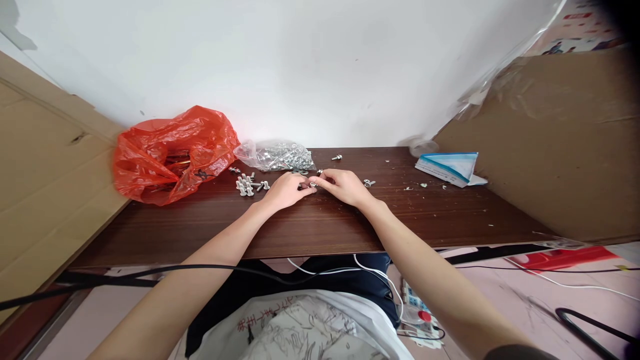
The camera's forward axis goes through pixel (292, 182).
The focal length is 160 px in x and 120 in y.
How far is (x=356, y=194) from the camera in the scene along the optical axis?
276 mm

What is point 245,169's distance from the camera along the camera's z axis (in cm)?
40.8

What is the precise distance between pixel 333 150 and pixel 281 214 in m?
0.330

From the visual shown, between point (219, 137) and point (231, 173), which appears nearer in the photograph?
point (219, 137)

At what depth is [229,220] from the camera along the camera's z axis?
0.971ft

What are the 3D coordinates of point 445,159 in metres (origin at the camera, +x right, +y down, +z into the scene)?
(0.368, -0.072, 0.387)

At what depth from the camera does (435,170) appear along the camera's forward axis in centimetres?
40.5

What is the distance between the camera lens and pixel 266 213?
255mm

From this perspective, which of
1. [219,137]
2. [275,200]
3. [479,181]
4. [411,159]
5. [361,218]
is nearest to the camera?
[275,200]

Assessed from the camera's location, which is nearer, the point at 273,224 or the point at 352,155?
the point at 273,224

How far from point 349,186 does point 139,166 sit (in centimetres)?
42.3

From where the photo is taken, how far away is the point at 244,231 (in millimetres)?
228

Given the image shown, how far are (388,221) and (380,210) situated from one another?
0.023 metres

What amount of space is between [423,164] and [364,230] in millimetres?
311

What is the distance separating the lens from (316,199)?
0.337m

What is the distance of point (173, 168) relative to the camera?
0.402 meters

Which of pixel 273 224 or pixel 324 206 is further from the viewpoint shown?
pixel 324 206

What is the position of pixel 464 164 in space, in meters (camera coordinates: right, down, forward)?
(0.394, -0.054, 0.370)

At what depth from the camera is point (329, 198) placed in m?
0.338

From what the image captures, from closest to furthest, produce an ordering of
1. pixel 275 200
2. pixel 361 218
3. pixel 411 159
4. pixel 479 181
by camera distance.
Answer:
pixel 275 200
pixel 361 218
pixel 479 181
pixel 411 159

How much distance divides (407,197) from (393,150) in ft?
0.842

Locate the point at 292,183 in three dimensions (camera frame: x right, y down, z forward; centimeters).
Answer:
(0.1, 0.3, 29.2)

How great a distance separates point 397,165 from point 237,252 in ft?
1.564
